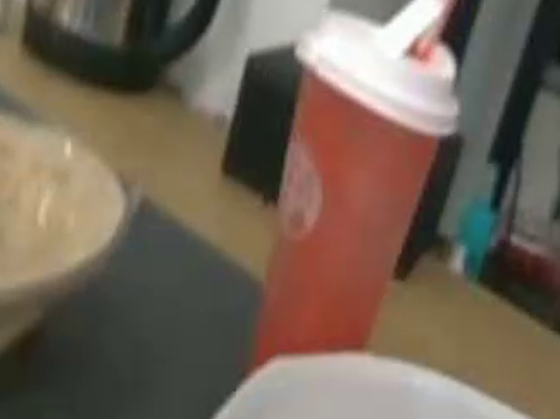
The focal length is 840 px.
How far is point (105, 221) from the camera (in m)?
0.50
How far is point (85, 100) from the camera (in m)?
0.86
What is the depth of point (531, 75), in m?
1.41
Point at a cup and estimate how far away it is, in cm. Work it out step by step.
Location: (376, 111)
Edge pixels: (281, 187), (416, 207)
Apparent span = √((416 - 281)² + (207 - 187)²) = 136 px
True span ≈ 7.1 cm
Depth = focal length · true span / apparent span = 840 · 7.1 / 136 = 43.9 cm
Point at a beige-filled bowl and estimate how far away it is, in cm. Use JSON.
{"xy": [43, 206], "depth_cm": 53.2}
